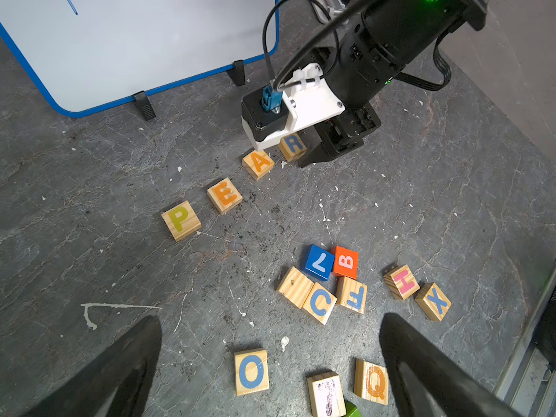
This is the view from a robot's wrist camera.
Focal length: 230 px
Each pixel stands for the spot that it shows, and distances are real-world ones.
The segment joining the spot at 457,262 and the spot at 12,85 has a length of 59.8 centimeters.
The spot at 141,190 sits 25.6 centimeters from the camera.
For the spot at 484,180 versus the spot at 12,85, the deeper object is the spot at 484,180.
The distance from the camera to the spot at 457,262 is 33.6 centimeters.
